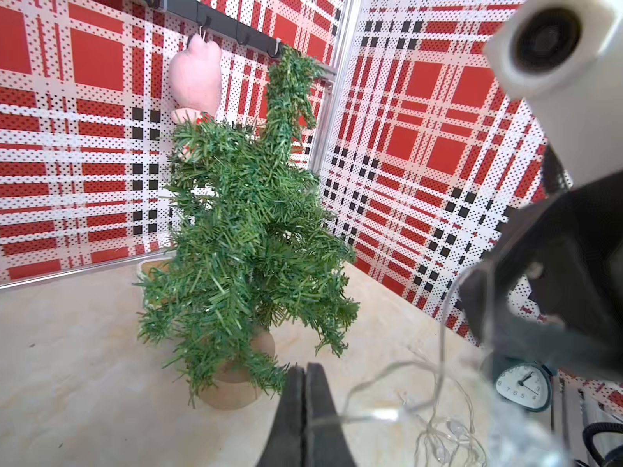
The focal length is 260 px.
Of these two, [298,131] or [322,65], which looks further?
[322,65]

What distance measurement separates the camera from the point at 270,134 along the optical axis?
250 millimetres

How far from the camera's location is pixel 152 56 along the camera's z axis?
459mm

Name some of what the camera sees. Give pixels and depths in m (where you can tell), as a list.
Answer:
- small teal alarm clock [521, 386]: 0.452 m
- thin clear-wire string light [391, 415]

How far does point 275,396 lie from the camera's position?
372 mm

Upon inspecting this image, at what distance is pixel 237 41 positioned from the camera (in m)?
0.513

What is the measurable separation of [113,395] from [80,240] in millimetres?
337

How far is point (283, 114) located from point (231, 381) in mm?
292

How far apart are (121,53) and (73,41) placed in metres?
0.062

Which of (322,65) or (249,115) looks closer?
(249,115)

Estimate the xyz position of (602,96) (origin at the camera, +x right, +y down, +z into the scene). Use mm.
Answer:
(111, -49, 103)

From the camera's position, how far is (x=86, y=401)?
1.005 ft

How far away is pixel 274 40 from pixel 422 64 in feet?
1.166

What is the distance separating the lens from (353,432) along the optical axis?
357 mm

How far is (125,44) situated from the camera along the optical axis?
16.74 inches

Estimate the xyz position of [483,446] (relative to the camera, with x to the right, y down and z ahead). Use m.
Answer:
(0.247, 0.287, 0.387)

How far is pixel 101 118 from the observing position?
44.9cm

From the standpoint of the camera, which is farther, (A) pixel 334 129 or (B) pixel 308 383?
(A) pixel 334 129
